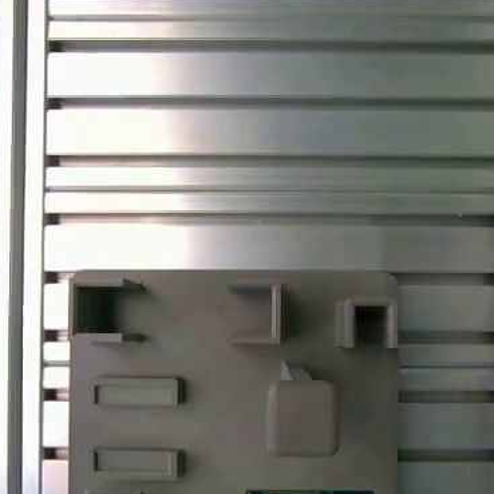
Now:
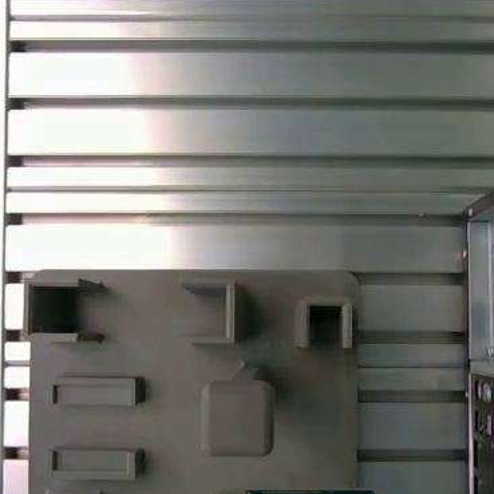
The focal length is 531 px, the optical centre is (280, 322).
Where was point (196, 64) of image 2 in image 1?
[232, 65]
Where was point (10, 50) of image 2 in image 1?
[48, 50]
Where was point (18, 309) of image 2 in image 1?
[59, 310]
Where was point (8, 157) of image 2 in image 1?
[47, 157]
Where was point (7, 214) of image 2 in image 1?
[45, 214]
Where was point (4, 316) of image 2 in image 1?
[43, 316]
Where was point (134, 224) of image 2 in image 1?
[174, 224]
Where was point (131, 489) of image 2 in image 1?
[172, 490]
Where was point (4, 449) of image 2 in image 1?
[43, 449]
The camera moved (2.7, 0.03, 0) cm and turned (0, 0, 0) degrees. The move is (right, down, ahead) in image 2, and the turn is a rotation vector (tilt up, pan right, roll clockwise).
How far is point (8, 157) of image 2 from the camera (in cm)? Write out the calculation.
Match in image 1: (47, 157)
Lens distortion: small
Without the rotation = (47, 157) rotated by (0, 0, 0) degrees = (47, 157)
Disparity in x = 47 − 8 = 39 px
Pixels from centre = 47 − 280 = -233 px
Depth = (focal length × move right − pixels from centre × move ahead) ÷ disparity = (531 × 2.7 − (-233) × 0) ÷ 39 = (1433.7 − 0) ÷ 39 = 1433.7 ÷ 39 = 36.8 cm
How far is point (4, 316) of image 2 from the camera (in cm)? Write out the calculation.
Match in image 1: (43, 316)
Lens distortion: small
Without the rotation = (43, 316) rotated by (0, 0, 0) degrees = (43, 316)
Disparity in x = 43 − 4 = 39 px
Pixels from centre = 43 − 280 = -237 px
Depth = (focal length × move right − pixels from centre × move ahead) ÷ disparity = (531 × 2.7 − (-237) × 0) ÷ 39 = (1433.7 − 0) ÷ 39 = 1433.7 ÷ 39 = 36.8 cm
